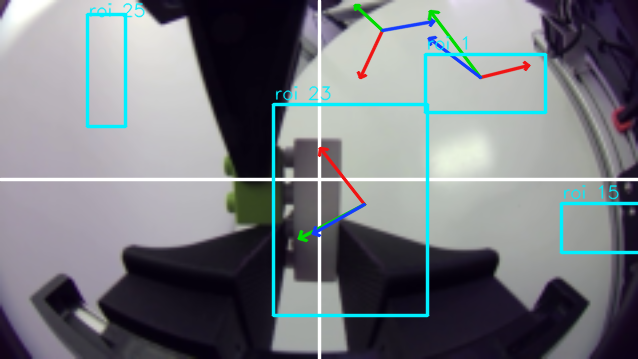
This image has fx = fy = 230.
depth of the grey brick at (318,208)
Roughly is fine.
10 cm.
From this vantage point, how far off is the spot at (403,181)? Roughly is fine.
34 cm.
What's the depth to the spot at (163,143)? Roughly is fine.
59 cm.
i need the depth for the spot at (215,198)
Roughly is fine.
67 cm.
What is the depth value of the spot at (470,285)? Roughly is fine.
4 cm.
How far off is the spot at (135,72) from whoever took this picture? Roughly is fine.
54 cm.
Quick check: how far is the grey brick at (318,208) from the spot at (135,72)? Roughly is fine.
80 cm.
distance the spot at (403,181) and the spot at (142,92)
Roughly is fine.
76 cm.
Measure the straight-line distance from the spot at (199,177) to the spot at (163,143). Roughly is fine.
16 cm.
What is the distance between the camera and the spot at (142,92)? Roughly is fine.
56 cm.
